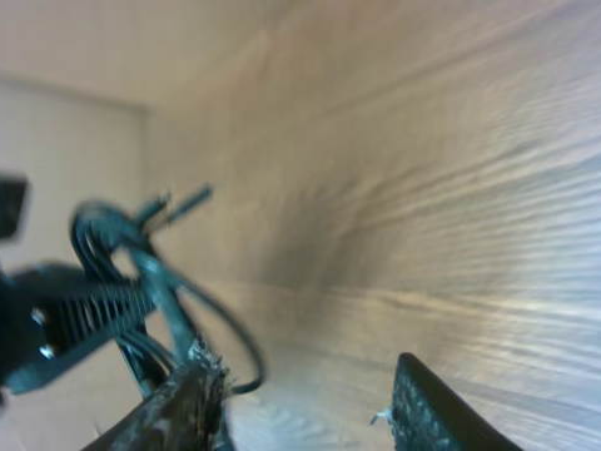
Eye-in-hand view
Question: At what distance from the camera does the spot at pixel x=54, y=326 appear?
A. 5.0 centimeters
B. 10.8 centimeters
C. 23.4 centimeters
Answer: C. 23.4 centimeters

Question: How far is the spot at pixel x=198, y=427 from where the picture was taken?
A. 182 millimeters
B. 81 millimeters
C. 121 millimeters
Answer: B. 81 millimeters

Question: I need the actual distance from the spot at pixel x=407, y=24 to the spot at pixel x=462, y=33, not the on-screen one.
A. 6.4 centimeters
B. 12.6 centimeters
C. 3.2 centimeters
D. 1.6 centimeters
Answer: A. 6.4 centimeters

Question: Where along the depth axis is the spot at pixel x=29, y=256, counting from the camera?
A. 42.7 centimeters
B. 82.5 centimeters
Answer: B. 82.5 centimeters

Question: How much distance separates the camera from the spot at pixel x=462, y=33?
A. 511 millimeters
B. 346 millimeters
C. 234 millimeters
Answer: B. 346 millimeters

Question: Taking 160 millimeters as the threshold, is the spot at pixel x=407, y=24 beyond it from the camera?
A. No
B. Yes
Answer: B. Yes

